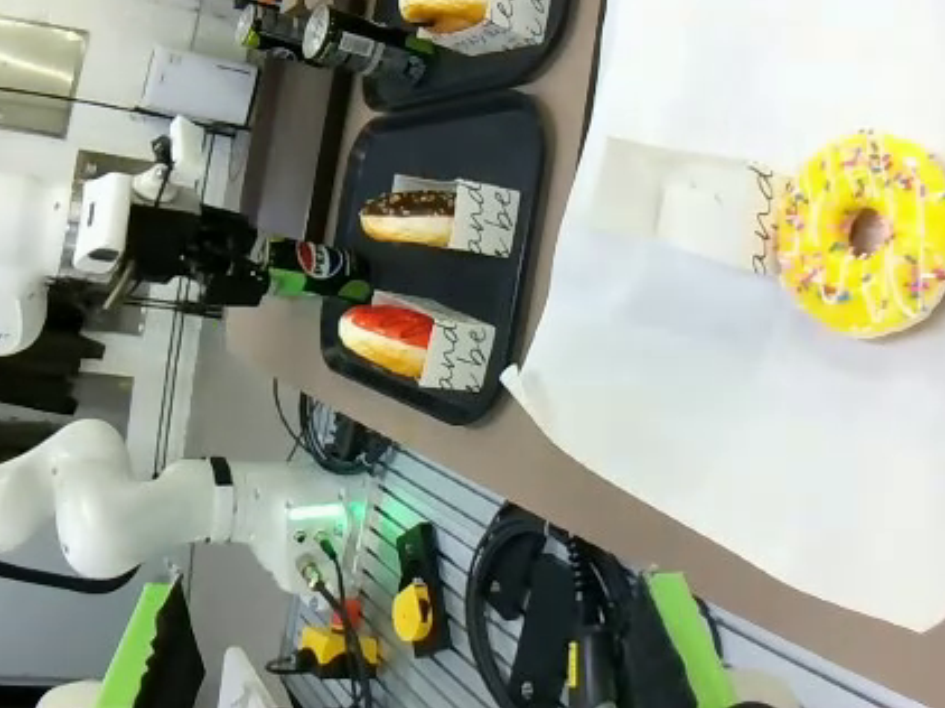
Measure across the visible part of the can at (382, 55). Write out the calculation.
Real size: about 11.3 cm
Edge pixels: (304, 30), (426, 69)
Apparent size = sqrt((426 - 304)^2 + (69 - 30)^2) = 128 px
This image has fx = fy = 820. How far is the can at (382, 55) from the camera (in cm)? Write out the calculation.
Depth = focal length * real size / apparent size = 820 * 11.3 / 128 = 72.4 cm
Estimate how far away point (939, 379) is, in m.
0.275
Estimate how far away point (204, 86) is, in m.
2.966
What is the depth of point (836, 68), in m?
0.329
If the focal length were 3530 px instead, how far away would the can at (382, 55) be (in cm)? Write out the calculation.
Depth = focal length * real size / apparent size = 3530 * 11.3 / 128 = 311.6 cm
